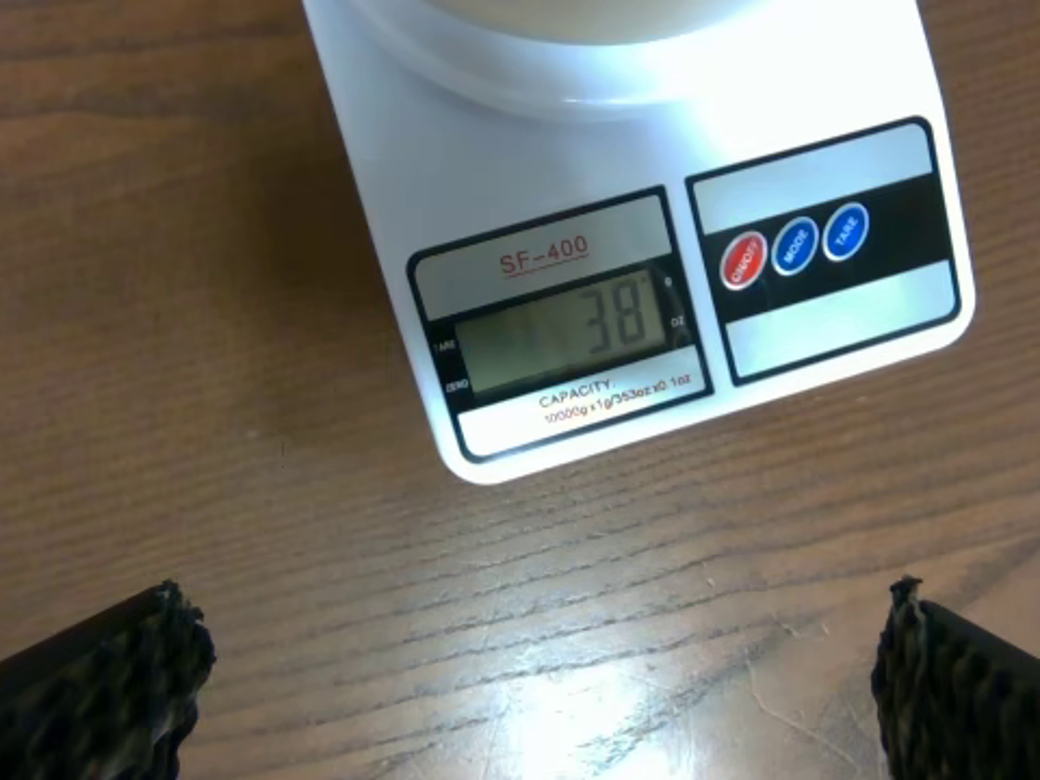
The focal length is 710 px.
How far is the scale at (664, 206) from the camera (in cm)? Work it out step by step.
Actual span ~ 14.8 cm
Opposite edges: (375, 249), (939, 91)
Span in pixels = sqrt((939 - 375)**2 + (249 - 91)**2) = 586 px
Depth = focal length * actual span / span in pixels = 710 * 14.8 / 586 = 17.9 cm
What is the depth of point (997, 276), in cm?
20.6
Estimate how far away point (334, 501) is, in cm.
19.0
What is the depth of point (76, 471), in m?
0.184
